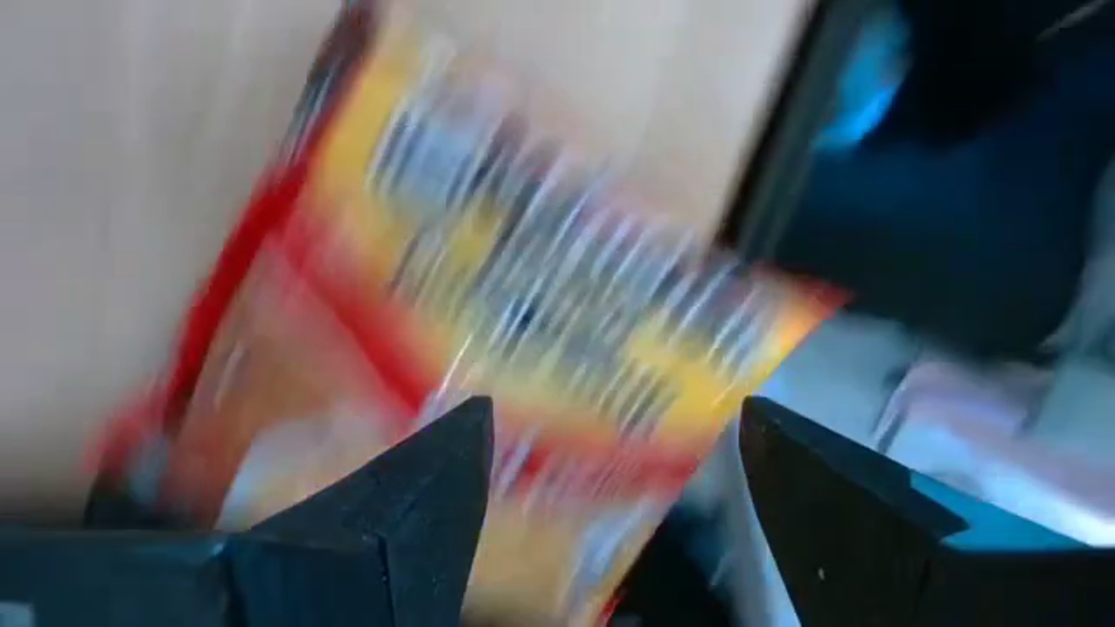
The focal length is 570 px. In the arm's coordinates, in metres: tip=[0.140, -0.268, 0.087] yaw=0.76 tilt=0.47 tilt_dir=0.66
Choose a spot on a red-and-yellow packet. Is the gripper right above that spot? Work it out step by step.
Red-and-yellow packet: at (506, 331)
Where the gripper would land: (506, 317)
Error right in the image ≈ 0.000 m
Error up in the image ≈ -0.004 m
Image right, in the arm's axes = (cos(yaw), sin(yaw)) = (cos(0.76), sin(0.76)) = (0.725, 0.689)
Image up, in the arm's axes = (-sin(yaw), cos(yaw)) = (-0.689, 0.725)
Move = error right · image right + error up · image up = 0.000 · (0.725, 0.689) + (-0.004) · (-0.689, 0.725) = (0.003, -0.003) m
New position = tip + move = (0.140, -0.268) + (0.003, -0.003) = (0.143, -0.271) m
Length of the move = √(0.003² + (-0.003)²) = 0.004 m
Lined up (within 0.02 m)? 0.004 < 0.02, so yes
